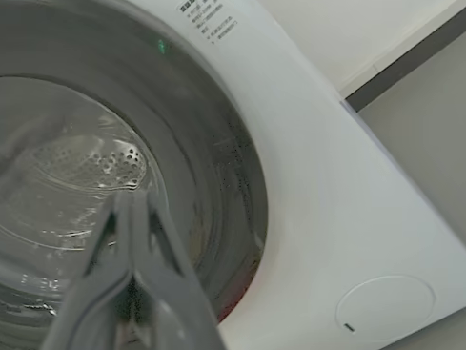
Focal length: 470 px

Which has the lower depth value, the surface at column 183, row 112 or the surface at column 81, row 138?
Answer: The surface at column 183, row 112
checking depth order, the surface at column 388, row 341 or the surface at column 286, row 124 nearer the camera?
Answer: The surface at column 286, row 124
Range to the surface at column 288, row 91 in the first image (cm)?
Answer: About 46.3 cm
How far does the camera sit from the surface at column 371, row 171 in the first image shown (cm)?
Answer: About 51.7 cm
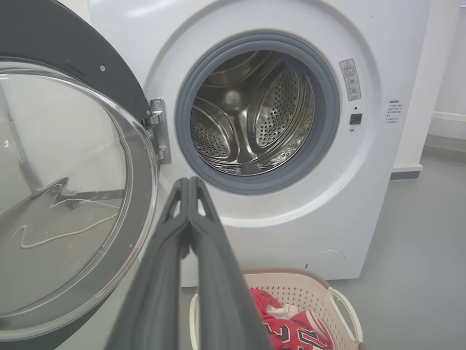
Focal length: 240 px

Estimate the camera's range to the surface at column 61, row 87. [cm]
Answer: About 24.3 cm
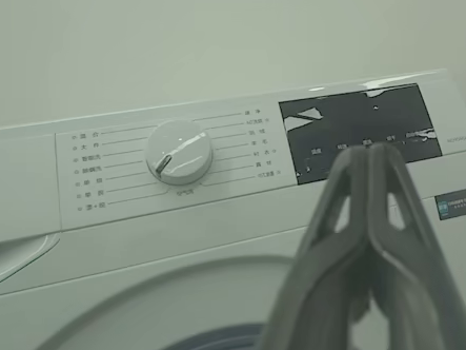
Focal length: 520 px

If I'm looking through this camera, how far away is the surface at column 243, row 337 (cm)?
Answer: About 48.1 cm
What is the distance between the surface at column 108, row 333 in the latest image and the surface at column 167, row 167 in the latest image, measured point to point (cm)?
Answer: About 14.4 cm
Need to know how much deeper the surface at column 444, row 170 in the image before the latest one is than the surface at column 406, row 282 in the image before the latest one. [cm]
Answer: About 66.7 cm
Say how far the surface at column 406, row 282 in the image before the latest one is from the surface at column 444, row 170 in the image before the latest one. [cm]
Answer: About 98.8 cm
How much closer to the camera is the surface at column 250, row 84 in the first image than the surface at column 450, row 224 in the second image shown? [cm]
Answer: 53.0 cm
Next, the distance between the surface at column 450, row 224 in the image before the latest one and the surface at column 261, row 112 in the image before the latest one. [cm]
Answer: About 84.2 cm
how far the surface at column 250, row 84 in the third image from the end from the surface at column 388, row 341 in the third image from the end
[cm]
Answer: About 39.9 cm
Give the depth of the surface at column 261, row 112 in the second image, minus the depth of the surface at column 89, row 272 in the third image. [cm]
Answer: 39.4 cm
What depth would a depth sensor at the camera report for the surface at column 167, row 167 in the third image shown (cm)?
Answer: About 47.5 cm
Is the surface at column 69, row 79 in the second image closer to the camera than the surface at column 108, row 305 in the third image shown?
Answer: Yes
